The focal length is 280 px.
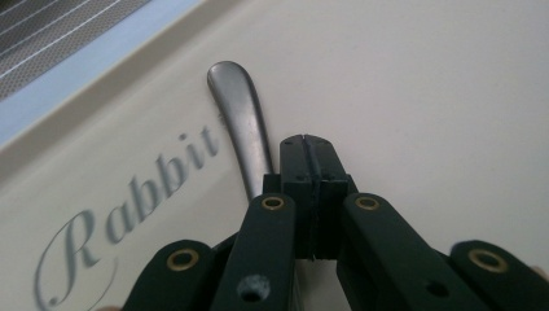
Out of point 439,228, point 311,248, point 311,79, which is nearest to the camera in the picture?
point 311,248

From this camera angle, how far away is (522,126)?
0.396 feet

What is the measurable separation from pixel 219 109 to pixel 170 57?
0.123 ft

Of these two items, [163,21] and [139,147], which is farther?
[163,21]

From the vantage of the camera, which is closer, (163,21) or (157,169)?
(157,169)

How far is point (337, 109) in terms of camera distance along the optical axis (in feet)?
0.408

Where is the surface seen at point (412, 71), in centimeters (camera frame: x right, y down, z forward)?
(6.5, -3.9, 13.1)

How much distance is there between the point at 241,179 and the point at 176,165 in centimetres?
2.8

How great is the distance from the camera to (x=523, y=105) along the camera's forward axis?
124 mm

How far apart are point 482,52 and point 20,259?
215mm

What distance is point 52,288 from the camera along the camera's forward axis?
0.099m

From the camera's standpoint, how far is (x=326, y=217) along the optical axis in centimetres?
8.0

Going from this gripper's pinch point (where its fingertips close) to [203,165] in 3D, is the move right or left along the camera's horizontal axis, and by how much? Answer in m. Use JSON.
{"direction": "left", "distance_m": 0.039}

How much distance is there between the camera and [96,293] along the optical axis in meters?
0.099

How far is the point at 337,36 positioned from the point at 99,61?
11.9 centimetres

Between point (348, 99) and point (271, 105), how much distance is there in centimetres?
3.5

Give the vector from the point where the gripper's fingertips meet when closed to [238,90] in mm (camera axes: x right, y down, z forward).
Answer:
(-25, -36, 9)

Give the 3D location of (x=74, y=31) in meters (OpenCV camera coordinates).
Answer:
(-0.104, -0.064, 0.145)

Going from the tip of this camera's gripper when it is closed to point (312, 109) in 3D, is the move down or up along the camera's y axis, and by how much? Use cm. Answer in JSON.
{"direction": "up", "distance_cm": 2.8}

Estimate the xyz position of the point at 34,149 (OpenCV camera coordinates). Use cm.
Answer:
(-9.7, -0.2, 11.3)

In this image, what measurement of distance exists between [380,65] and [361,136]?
0.039 metres

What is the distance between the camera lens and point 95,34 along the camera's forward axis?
0.474 ft

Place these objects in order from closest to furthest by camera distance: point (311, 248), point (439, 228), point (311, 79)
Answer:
point (311, 248) → point (439, 228) → point (311, 79)

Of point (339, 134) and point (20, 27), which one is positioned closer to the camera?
point (339, 134)

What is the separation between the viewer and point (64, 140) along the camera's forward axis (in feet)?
0.387

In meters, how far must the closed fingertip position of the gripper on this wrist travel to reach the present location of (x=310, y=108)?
0.031

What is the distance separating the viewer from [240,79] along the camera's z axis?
125 millimetres
